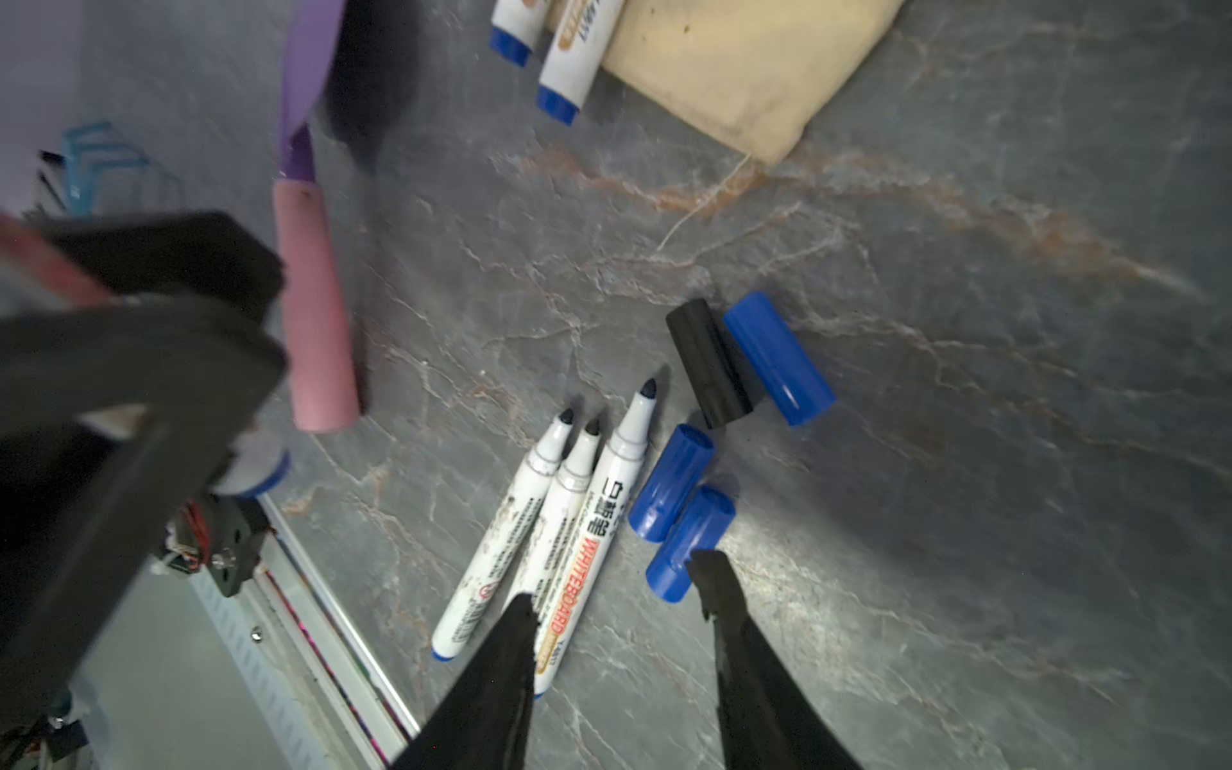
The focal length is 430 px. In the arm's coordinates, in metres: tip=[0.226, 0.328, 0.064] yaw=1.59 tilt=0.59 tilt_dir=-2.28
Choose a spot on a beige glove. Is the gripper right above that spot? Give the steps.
Beige glove: pixel (742, 65)
Going straight down, the gripper lands at: (677, 539)
Error right in the picture ≈ 0.017 m
Error up in the picture ≈ 0.122 m
Picture right, in the arm's axes = (cos(yaw), sin(yaw)) = (cos(1.59), sin(1.59)) = (-0.019, 1.000)
Picture up, in the arm's axes = (-sin(yaw), cos(yaw)) = (-1.000, -0.019)
Move = error right × picture right + error up × picture up = 0.017 × (-0.019, 1.000) + 0.122 × (-1.000, -0.019) = (-0.122, 0.015) m
Goal = tip + move = (0.226, 0.328) + (-0.122, 0.015) = (0.104, 0.343) m
Distance to move = √((-0.122)² + 0.015²) = 0.123 m
Lined up (within 0.02 m)? 0.123 ≥ 0.02, so no
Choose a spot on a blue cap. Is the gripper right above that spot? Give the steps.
Blue cap: pixel (797, 389)
Going straight down, the gripper lands at: (677, 539)
Error right in the picture ≈ 0.033 m
Error up in the picture ≈ 0.044 m
Picture right, in the arm's axes = (cos(yaw), sin(yaw)) = (cos(1.59), sin(1.59)) = (-0.019, 1.000)
Picture up, in the arm's axes = (-sin(yaw), cos(yaw)) = (-1.000, -0.019)
Move = error right × picture right + error up × picture up = 0.033 × (-0.019, 1.000) + 0.044 × (-1.000, -0.019) = (-0.045, 0.032) m
Goal = tip + move = (0.226, 0.328) + (-0.045, 0.032) = (0.181, 0.360) m
Distance to move = √((-0.045)² + 0.032²) = 0.055 m
Lined up (within 0.02 m)? 0.055 ≥ 0.02, so no
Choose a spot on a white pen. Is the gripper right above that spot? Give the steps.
White pen: pixel (528, 487)
Going straight down, the gripper lands at: (677, 539)
Error right in the picture ≈ -0.055 m
Error up in the picture ≈ 0.007 m
Picture right, in the arm's axes = (cos(yaw), sin(yaw)) = (cos(1.59), sin(1.59)) = (-0.019, 1.000)
Picture up, in the arm's axes = (-sin(yaw), cos(yaw)) = (-1.000, -0.019)
Move = error right × picture right + error up × picture up = -0.055 × (-0.019, 1.000) + 0.007 × (-1.000, -0.019) = (-0.006, -0.055) m
Goal = tip + move = (0.226, 0.328) + (-0.006, -0.055) = (0.220, 0.273) m
Distance to move = √((-0.006)² + (-0.055)²) = 0.055 m
Lined up (within 0.02 m)? 0.055 ≥ 0.02, so no
